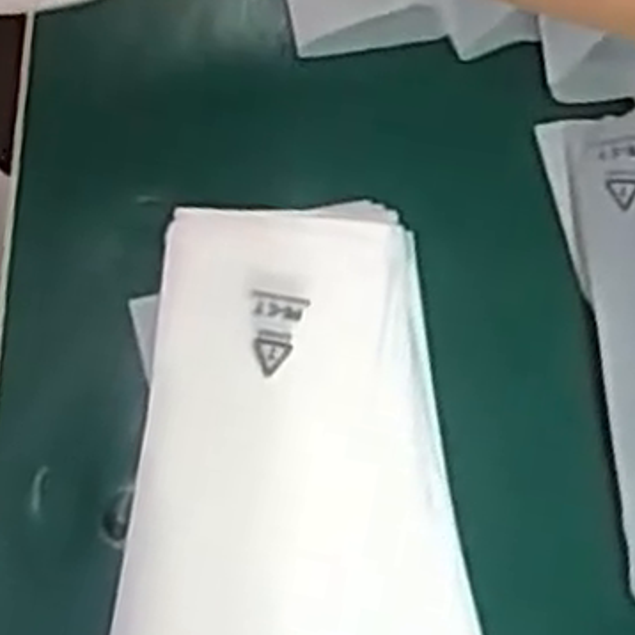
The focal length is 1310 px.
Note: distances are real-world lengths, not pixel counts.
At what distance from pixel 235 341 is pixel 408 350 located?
0.054 meters

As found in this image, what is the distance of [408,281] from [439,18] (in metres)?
0.095

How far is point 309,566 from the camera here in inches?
15.89

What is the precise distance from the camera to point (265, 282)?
0.414m

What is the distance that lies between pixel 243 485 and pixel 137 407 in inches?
1.65

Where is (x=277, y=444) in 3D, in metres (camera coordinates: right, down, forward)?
(-0.013, 0.039, 0.409)

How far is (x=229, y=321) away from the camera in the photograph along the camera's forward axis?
413mm

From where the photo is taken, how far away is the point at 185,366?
0.412m

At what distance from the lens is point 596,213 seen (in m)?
0.426

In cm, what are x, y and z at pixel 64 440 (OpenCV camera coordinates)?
(-8.0, 3.9, 41.2)

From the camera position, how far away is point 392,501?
0.408 m

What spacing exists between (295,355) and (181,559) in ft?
0.236

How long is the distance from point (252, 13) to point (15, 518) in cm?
19.2

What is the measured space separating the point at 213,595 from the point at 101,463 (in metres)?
0.053

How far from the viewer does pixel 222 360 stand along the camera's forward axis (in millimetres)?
412

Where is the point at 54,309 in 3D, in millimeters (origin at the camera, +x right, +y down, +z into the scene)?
(-86, -3, 421)

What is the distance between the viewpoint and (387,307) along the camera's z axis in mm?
415

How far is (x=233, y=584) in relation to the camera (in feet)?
1.319
